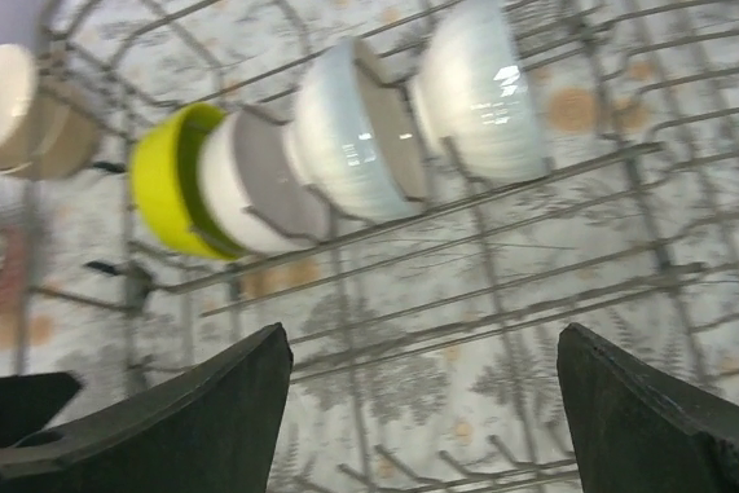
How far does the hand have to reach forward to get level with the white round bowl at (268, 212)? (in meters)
0.184 m

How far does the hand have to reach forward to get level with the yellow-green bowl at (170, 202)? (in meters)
0.173 m

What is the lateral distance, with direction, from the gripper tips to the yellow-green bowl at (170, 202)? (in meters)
0.159 m to the left

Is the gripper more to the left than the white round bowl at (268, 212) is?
No

